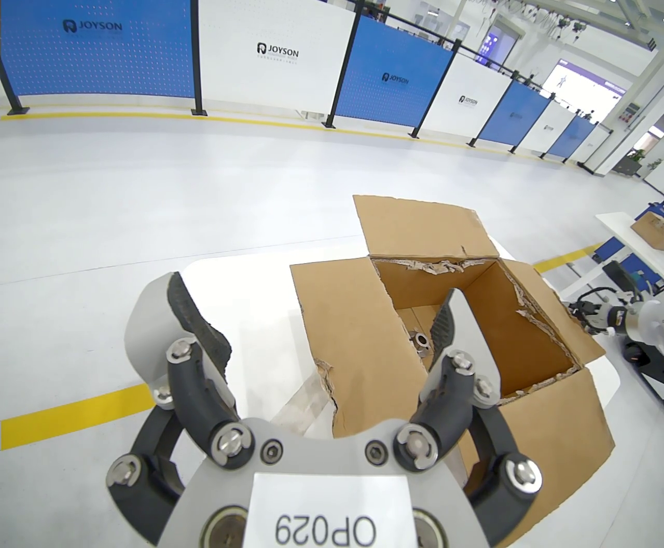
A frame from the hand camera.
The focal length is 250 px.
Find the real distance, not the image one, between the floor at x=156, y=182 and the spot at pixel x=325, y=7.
7.1 ft.
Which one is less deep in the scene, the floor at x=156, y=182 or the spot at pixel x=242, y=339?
The spot at pixel x=242, y=339.
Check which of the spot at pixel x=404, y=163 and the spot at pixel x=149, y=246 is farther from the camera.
The spot at pixel x=404, y=163.
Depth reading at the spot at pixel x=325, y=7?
6.7 ft.
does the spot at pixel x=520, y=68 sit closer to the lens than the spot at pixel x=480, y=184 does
No.
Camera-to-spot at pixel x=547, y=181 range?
12.5 ft.
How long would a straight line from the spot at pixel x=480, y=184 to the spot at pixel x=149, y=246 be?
11.2 ft.
